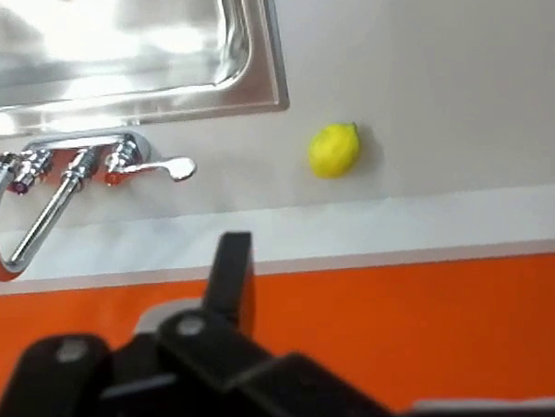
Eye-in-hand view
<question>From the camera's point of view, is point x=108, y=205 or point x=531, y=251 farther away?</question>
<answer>Point x=108, y=205.</answer>
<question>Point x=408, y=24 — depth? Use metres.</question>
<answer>0.671 meters.</answer>
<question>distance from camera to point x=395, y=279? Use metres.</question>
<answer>0.693 meters.</answer>
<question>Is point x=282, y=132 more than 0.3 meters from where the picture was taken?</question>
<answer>Yep.</answer>
